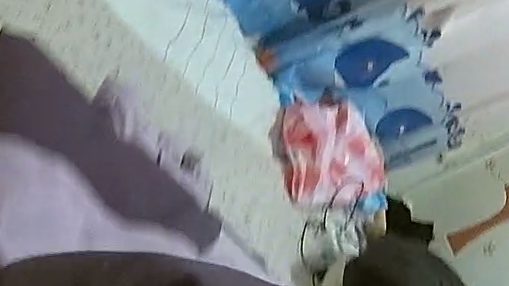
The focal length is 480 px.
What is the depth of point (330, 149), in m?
1.19
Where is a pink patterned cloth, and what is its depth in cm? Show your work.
Location: (330, 153)
Endpoints: (329, 103), (335, 202)
Size in pixels = sqrt((335 - 329)^2 + (202 - 103)^2) = 99 px
Physical size ≈ 26.6 cm
Depth = focal length * physical size / size in pixels = 480 * 26.6 / 99 = 129.0 cm
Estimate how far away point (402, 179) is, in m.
1.96
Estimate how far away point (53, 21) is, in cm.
50.2
